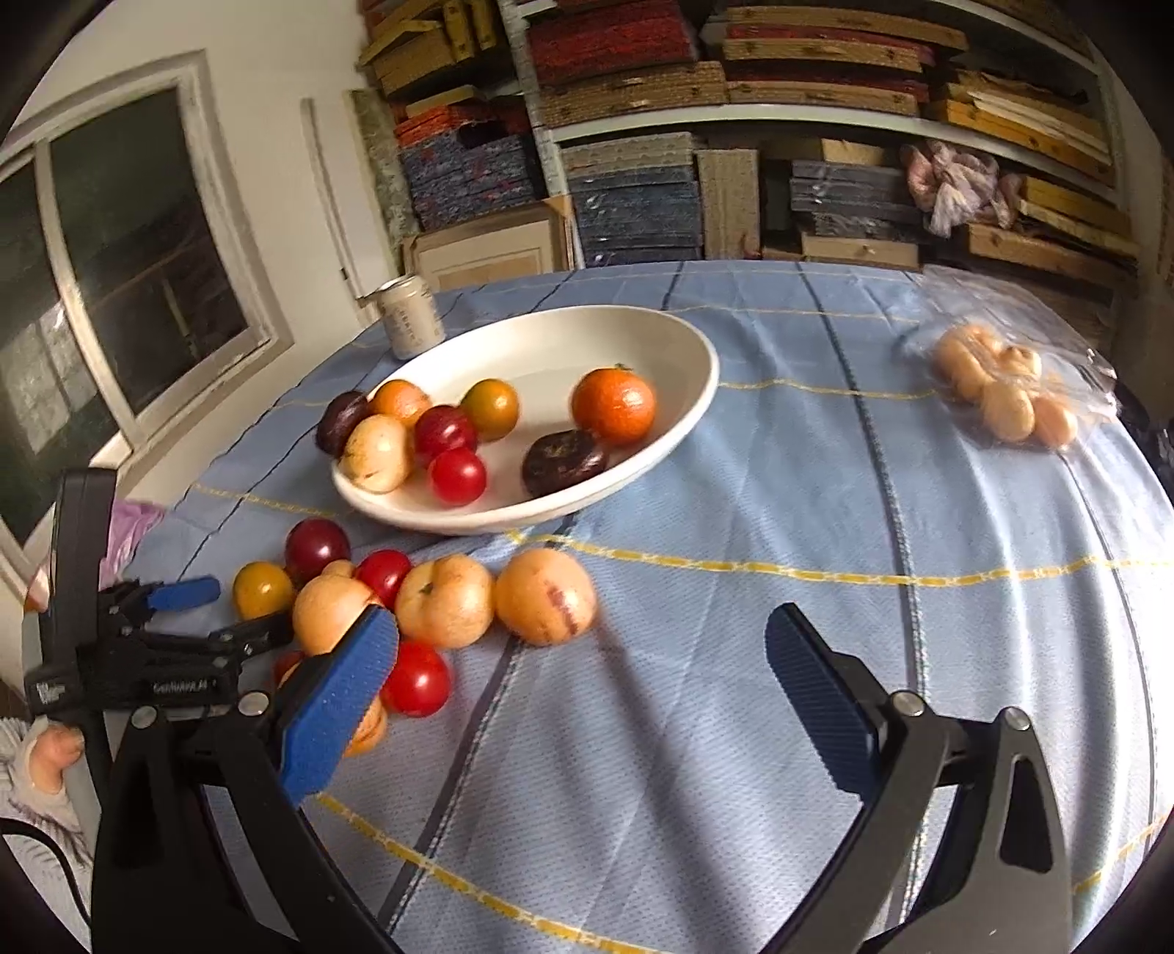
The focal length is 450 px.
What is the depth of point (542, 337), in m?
0.373
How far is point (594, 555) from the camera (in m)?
0.207
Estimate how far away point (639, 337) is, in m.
0.330
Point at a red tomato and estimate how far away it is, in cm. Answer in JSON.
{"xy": [417, 687], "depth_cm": 14.5}
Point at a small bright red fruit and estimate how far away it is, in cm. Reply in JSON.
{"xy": [458, 478], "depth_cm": 22.4}
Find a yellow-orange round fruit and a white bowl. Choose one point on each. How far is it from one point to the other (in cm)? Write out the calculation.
Yellow-orange round fruit: at (544, 594), depth ≈ 16.3 cm
White bowl: at (540, 352), depth ≈ 36.8 cm
Gap in the image plane ≈ 15.2 cm
Depth gap = 36.8 - 16.3 = 20.5 cm
Straight-line distance = √(gap in the image plane² + depth gap²) = √(15.2² + 20.5²) = 25.5 cm
